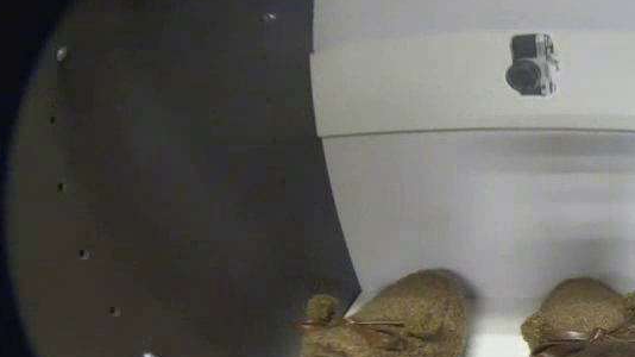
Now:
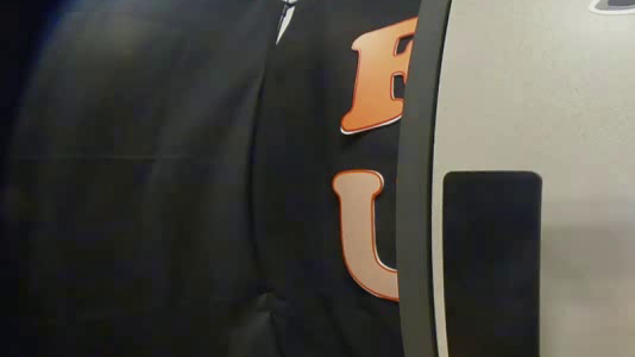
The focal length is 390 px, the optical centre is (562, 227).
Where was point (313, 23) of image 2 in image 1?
out of view
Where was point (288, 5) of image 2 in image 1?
out of view
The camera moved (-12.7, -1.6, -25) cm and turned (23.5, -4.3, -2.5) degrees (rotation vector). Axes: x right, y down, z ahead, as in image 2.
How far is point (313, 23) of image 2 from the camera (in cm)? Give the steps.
Match in image 1: out of view, so can't triangulate
Estimated depth ≈ 77.4 cm
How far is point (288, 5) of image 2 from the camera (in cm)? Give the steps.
Match in image 1: out of view, so can't triangulate
Estimated depth ≈ 80.1 cm
